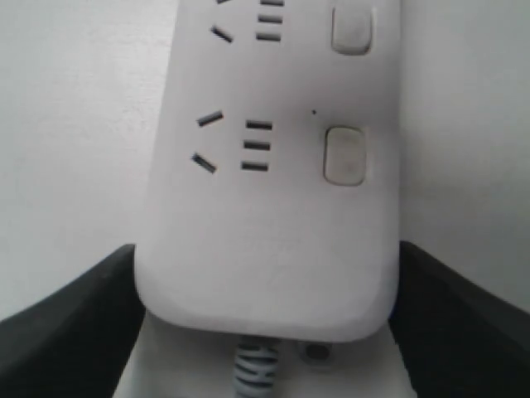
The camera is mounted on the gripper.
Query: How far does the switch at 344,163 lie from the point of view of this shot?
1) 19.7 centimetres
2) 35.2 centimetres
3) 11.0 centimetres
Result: 3)
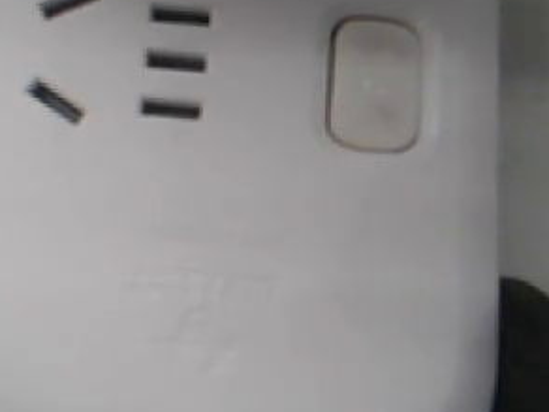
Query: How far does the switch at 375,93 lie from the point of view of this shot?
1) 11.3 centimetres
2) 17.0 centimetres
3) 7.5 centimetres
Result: 1)
